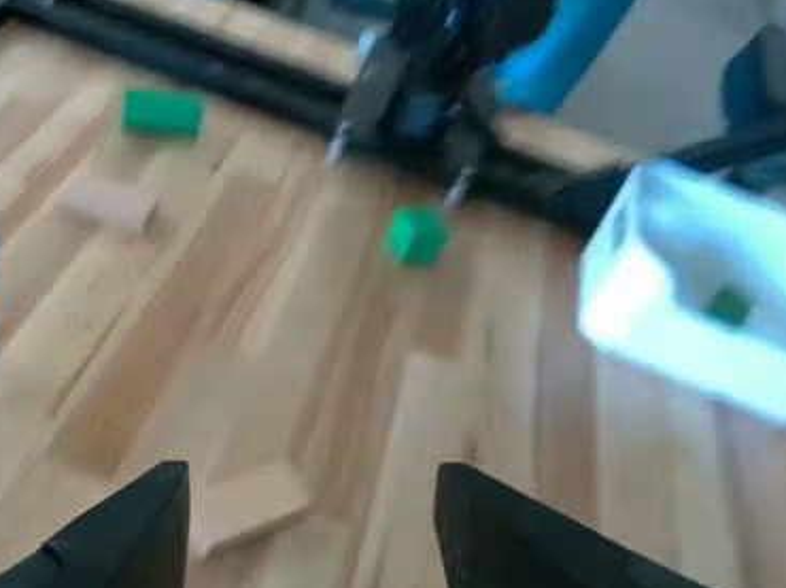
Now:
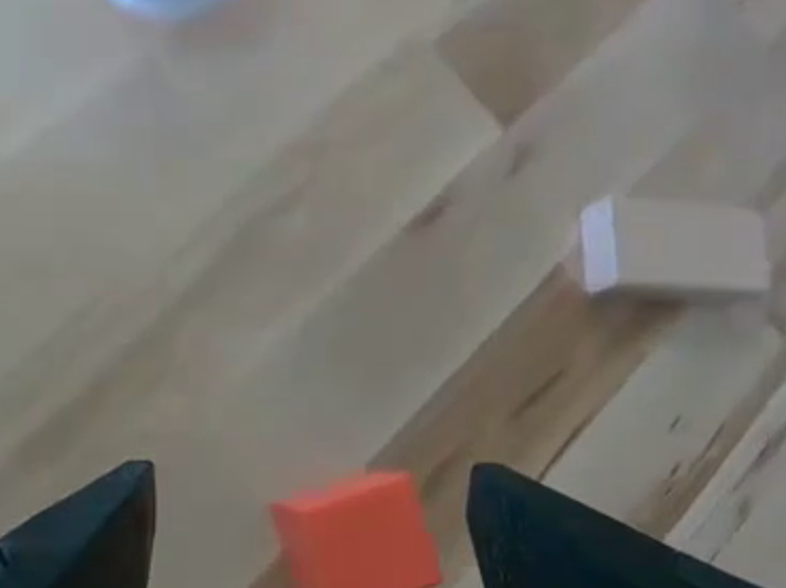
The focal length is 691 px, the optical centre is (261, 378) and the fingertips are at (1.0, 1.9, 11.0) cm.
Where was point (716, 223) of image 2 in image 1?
[261, 480]
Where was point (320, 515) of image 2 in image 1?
out of view
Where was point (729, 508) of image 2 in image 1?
out of view
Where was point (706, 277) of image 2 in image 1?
[268, 515]
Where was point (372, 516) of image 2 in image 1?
out of view
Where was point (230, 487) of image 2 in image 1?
out of view
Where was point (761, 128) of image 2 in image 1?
[276, 407]
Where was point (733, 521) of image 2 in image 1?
out of view
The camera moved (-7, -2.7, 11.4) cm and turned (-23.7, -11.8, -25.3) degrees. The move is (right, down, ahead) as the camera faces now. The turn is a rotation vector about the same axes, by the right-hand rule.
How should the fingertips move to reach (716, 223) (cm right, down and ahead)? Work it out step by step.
Same point in image 1: (261, 480)
Lens distortion: small
With the camera's turn undone = (261, 480) rotated by (23.7, 11.8, 25.3) degrees = (423, 219)
Disparity in x = 423 - 716 = -293 px
Pixels from centre = 423 - 261 = 162 px
Depth = (focal length * move right - pixels from centre * move ahead) / disparity = (691 * (-7) - 162 * 11.4) / (-293) = (-4837 - 1846.8) / (-293) = -6683.8 / (-293) = 22.8 cm
Right of the camera: about 15.2 cm
Down from the camera: about -5.2 cm
From the fingertips = (right, down, depth) - fingertips = (15.2, -5.2, 22.8) - (1.0, 1.9, 11.0) = (14.2, -7.1, 11.8) cm
Is that point where the fingertips would close? no
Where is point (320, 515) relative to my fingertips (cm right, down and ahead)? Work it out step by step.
Same point in image 1: out of view, so can't triangulate
Depth: about 16.9 cm
Right of the camera = (x - centre x) * depth / focal length = (320 - 261) * 16.9 / 691 = 1.4 cm
Down from the camera = (y - centre y) * depth / focal length = (515 - 378) * 16.9 / 691 = 3.4 cm
From the fingertips = (right, down, depth) - fingertips = (1.4, 3.4, 16.9) - (1.0, 1.9, 11.0) = (0.4, 1.5, 5.9) cm
Is that point where the fingertips would close? no
